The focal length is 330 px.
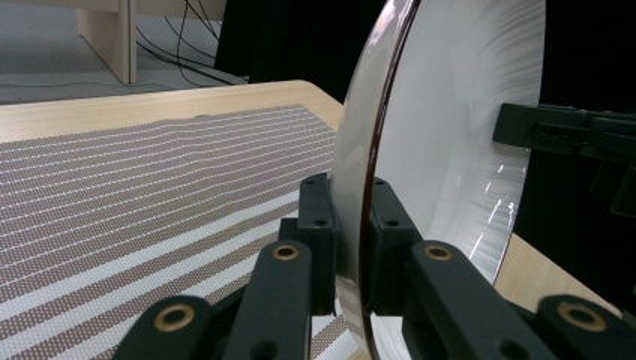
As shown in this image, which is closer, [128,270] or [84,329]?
[84,329]

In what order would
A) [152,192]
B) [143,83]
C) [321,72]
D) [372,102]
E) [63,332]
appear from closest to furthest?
[372,102], [63,332], [152,192], [321,72], [143,83]

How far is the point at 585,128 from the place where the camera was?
176 mm

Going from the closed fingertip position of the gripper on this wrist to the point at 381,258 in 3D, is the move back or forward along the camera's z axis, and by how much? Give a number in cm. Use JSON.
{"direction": "back", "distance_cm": 3.7}

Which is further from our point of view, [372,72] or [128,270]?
[128,270]

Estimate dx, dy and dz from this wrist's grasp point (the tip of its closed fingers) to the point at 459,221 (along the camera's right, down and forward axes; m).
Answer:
(0.078, 0.018, 0.087)

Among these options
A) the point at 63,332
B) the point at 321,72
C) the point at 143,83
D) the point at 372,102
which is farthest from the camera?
the point at 143,83

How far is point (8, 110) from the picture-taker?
30.1 cm

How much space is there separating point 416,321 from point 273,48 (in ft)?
4.840

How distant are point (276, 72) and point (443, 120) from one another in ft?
4.672

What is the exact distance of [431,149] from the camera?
18.0 cm

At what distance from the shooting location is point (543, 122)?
183 millimetres

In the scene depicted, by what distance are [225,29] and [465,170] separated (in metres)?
1.483

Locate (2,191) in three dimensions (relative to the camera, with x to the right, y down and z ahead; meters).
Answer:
(-0.233, 0.008, 0.239)

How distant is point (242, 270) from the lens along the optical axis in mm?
254

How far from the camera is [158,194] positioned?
285 mm

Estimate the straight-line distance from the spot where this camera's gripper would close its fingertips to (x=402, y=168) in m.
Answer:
0.064

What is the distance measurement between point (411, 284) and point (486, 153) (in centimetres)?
16.1

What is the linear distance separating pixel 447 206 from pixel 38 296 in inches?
9.94

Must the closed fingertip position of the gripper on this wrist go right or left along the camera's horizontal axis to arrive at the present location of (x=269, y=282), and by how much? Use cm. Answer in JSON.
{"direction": "left", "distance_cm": 1.9}

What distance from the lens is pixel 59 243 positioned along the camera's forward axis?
223mm

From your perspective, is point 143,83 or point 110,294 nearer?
point 110,294

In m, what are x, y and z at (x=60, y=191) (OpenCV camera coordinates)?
(-0.203, 0.009, 0.255)

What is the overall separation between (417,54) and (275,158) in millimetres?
262

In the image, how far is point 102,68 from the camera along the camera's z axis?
161.6 centimetres

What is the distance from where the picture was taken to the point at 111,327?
19.6cm

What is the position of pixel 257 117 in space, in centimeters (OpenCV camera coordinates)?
(-8.2, -8.4, 43.7)
